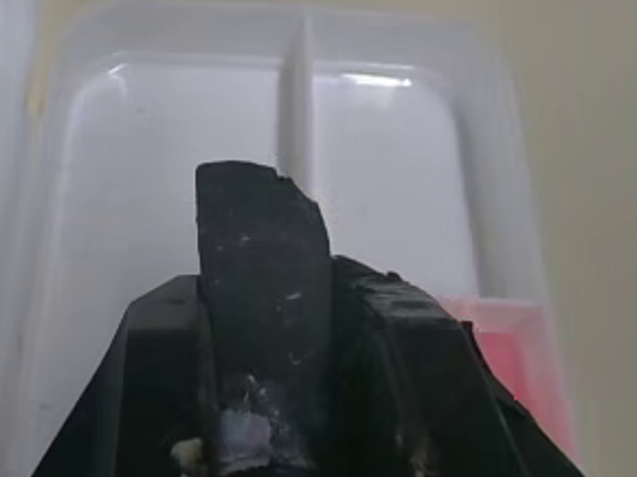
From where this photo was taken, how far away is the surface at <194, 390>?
2.7 in

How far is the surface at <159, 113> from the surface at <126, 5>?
1.0 in

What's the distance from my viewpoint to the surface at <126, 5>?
6.7 in

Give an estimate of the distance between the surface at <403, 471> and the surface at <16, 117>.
4.5 in

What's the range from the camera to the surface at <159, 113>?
6.4 in

